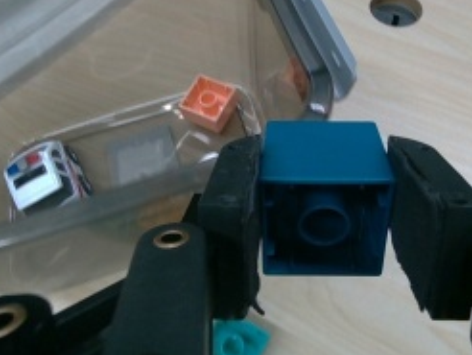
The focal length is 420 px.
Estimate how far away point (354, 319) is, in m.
0.260
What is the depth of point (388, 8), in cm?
41.2
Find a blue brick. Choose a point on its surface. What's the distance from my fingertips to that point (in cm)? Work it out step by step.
Where the fingertips would meet: pixel (321, 173), depth ≈ 11.2 cm
Blue brick: pixel (325, 187), depth ≈ 9.7 cm
Ahead = object depth - fingertip depth = 9.7 - 11.2 = -1.5 cm
Right of the fingertips ≈ 0.0 cm
Down from the fingertips ≈ 0.2 cm
Total distance = sqrt(ahead^2 + right^2 + down^2) = sqrt((-1.5)^2 + 0.0^2 + 0.2^2) = 1.5 cm
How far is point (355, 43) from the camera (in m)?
0.371
